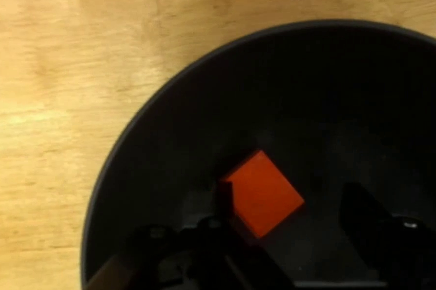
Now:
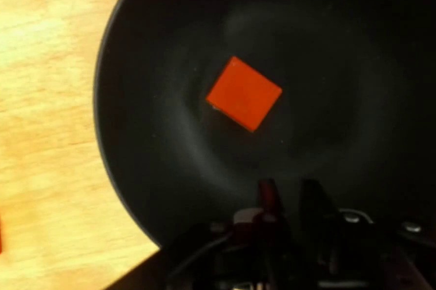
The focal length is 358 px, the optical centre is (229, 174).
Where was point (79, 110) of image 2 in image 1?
[69, 210]
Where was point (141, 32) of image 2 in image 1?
[154, 148]
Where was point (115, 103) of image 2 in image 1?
[110, 228]
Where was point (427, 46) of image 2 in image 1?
out of view
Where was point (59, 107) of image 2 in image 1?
[47, 205]
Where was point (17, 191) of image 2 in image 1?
out of view
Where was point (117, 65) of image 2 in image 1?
[120, 185]
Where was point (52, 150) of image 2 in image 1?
[30, 252]
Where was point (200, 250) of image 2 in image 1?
on the gripper
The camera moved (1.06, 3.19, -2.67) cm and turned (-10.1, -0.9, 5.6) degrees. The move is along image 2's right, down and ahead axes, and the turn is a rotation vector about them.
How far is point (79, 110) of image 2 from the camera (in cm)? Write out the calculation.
In image 1: (69, 210)
Lens distortion: small
Without the rotation = (69, 210) rotated by (10.1, 0.9, -5.6) degrees = (78, 162)
Disparity in y = 162 - 110 = 52 px
Pixels from centre = 162 - 174 = -12 px
Depth = (focal length * move down - pixels from centre * move ahead) / disparity = (358 * 3.19 - (-12) * (-2.67)) / 52 = (1142.02 - 32.04) / 52 = 1109.98 / 52 = 21.3 cm
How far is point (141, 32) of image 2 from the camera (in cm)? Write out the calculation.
In image 1: (154, 148)
Lens distortion: small
Without the rotation = (154, 148) rotated by (10.1, 0.9, -5.6) degrees = (153, 91)
Disparity in y = 91 - 32 = 59 px
Pixels from centre = 91 - 174 = -83 px
Depth = (focal length * move down - pixels from centre * move ahead) / disparity = (358 * 3.19 - (-83) * (-2.67)) / 59 = (1142.02 - 221.61) / 59 = 920.41 / 59 = 15.6 cm
